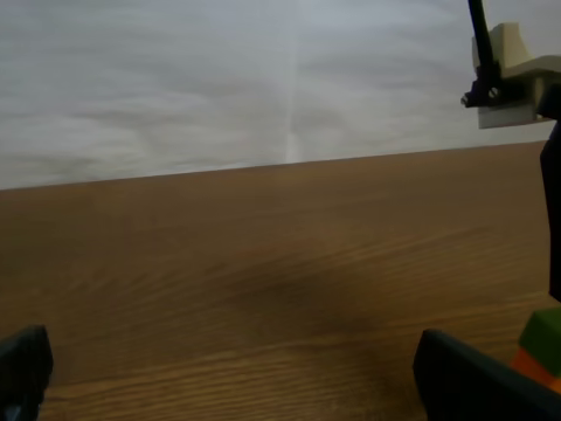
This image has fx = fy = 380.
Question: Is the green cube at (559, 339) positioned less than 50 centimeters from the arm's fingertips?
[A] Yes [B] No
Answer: A

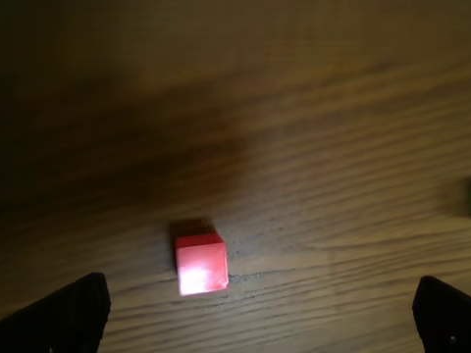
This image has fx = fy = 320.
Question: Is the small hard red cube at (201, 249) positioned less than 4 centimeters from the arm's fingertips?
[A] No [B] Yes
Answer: A

